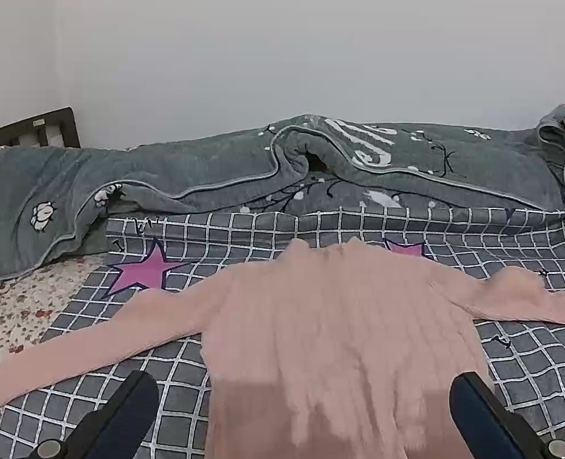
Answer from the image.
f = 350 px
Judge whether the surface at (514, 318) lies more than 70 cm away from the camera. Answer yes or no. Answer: no
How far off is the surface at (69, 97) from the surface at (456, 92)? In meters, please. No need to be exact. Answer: 1.31
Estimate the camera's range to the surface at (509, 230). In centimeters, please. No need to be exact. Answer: 61
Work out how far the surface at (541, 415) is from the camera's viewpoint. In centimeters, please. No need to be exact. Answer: 26
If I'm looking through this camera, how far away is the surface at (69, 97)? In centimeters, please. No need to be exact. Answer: 106
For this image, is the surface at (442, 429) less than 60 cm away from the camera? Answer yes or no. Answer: yes
